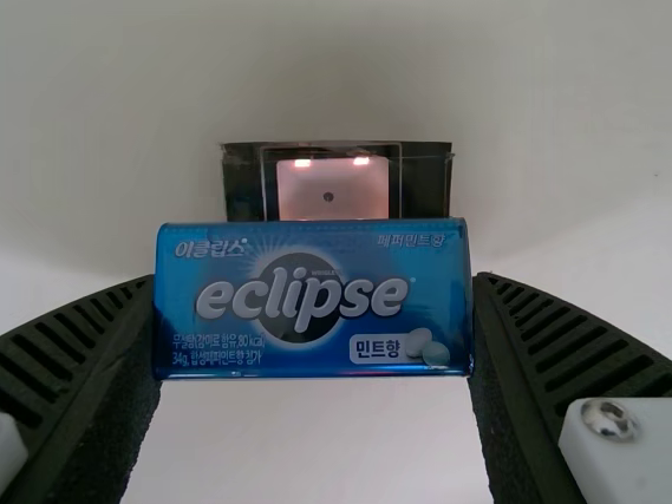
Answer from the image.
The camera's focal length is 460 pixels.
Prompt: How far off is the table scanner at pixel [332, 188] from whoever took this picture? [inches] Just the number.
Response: 5.4

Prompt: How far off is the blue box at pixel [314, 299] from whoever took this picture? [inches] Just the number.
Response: 4.1

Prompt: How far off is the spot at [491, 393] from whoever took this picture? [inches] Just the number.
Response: 3.5

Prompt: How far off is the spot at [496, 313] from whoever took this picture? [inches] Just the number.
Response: 4.0

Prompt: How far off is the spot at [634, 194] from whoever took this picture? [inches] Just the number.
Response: 5.7

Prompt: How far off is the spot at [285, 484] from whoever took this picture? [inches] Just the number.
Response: 6.6

